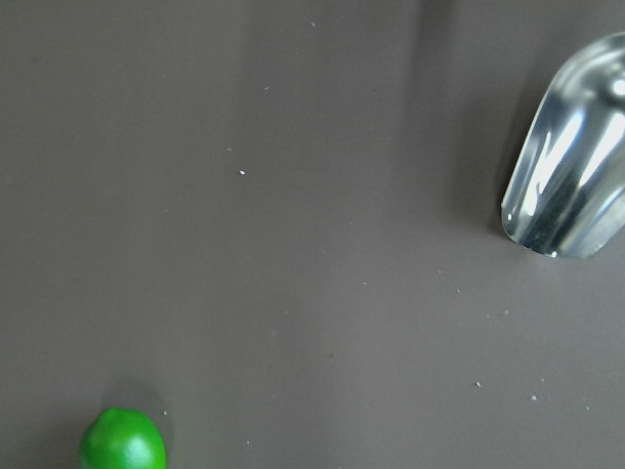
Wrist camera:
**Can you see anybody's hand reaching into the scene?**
No, no hand is visible

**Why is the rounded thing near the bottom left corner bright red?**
It's green, not red

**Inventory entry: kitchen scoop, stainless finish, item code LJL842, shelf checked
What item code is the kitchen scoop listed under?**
LJL842

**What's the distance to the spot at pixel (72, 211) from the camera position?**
~35.5 centimetres.

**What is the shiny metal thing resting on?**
A dark grey surface

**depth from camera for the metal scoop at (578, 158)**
~31.1 centimetres.

